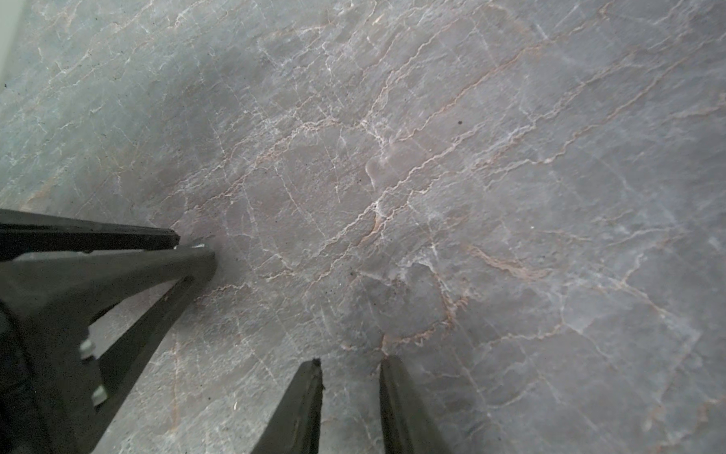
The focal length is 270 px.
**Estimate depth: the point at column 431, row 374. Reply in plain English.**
11.2 centimetres or so.

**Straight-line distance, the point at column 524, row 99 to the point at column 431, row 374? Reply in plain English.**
approx 12.2 centimetres

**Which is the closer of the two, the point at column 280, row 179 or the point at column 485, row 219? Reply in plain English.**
The point at column 485, row 219 is closer.

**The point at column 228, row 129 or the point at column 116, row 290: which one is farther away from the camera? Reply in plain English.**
The point at column 228, row 129 is farther.

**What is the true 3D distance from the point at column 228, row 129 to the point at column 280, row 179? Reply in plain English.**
Roughly 5.3 centimetres.

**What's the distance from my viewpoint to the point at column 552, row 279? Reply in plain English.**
I'd say 11.1 centimetres.

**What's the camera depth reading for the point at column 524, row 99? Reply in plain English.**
Approximately 13.1 centimetres.

